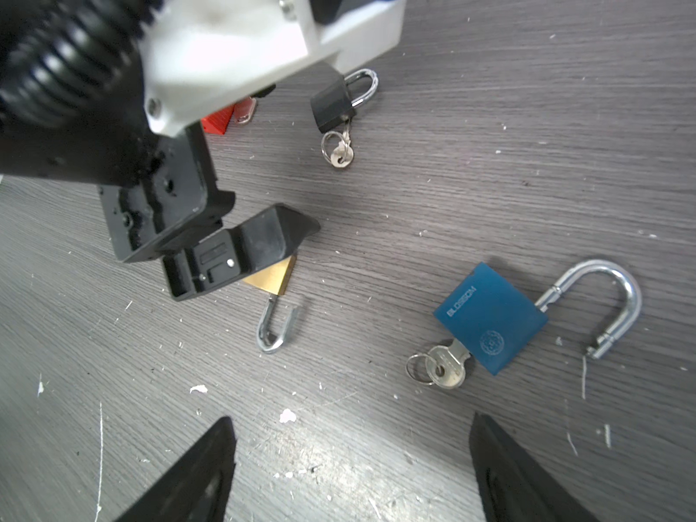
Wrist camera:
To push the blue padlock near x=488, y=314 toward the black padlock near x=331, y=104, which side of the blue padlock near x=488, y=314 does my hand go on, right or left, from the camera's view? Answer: Right
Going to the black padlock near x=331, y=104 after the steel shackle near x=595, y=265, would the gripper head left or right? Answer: Left
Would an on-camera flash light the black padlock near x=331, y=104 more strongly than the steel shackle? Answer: No
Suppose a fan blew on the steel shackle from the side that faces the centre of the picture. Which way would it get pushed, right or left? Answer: Right
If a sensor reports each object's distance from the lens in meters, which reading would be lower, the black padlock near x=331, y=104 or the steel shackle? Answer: The steel shackle
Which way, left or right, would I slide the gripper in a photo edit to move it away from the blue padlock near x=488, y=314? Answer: Left
